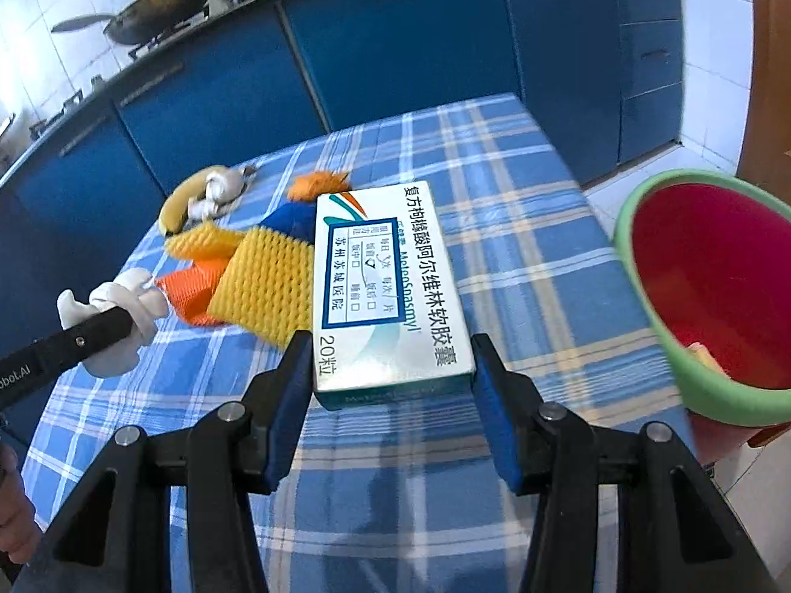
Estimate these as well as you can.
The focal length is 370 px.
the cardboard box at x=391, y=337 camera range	11.3 centimeters
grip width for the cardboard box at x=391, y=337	4.8 centimeters
